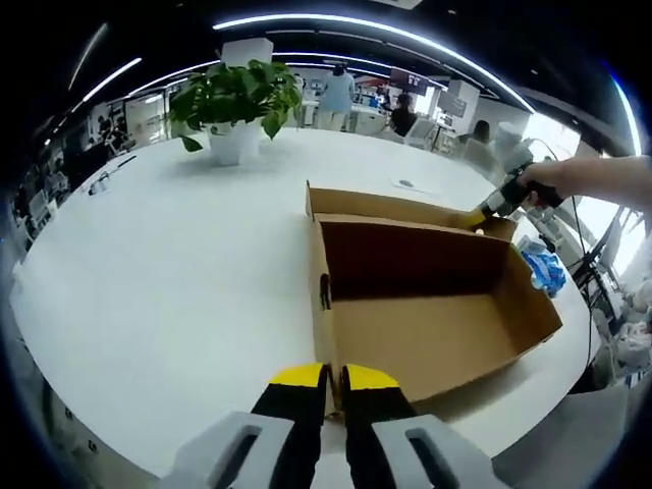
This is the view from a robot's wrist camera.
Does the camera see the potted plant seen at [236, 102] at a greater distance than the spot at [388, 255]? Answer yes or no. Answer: Yes.
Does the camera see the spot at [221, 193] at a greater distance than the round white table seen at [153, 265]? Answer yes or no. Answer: Yes.
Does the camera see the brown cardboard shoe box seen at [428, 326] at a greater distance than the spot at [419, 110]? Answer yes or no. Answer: No.
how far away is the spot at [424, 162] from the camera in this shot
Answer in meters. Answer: Around 0.763 m.
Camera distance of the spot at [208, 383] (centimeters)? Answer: Around 15.2 cm.
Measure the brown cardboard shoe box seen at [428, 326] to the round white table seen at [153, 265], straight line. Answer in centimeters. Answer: Around 37.4 cm.
